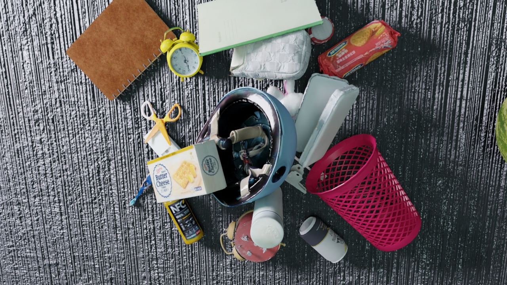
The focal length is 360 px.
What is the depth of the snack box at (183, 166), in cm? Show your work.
Edge pixels: (151, 182), (220, 163)
Real size ≈ 15.7 cm
Size in pixels = √((220 − 151)² + (182 − 163)²) = 72 px
Distance = focal length × real size / size in pixels = 360 × 15.7 / 72 = 78.5 cm
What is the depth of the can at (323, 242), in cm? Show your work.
Edge pixels: (303, 222), (343, 257)
Real size ≈ 13.3 cm
Size in pixels = √((343 − 303)² + (257 − 222)²) = 53 px
Distance = focal length × real size / size in pixels = 360 × 13.3 / 53 = 90.3 cm
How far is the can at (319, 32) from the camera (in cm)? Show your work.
Edge pixels: (311, 42), (332, 22)
Real size ≈ 6.2 cm
Size in pixels = √((332 − 311)² + (42 − 22)²) = 29 px
Distance = focal length × real size / size in pixels = 360 × 6.2 / 29 = 77.0 cm
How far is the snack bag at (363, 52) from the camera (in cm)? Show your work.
Edge pixels: (321, 71), (392, 28)
Real size ≈ 18.2 cm
Size in pixels = √((392 − 321)² + (71 − 28)²) = 83 px
Distance = focal length × real size / size in pixels = 360 × 18.2 / 83 = 78.9 cm
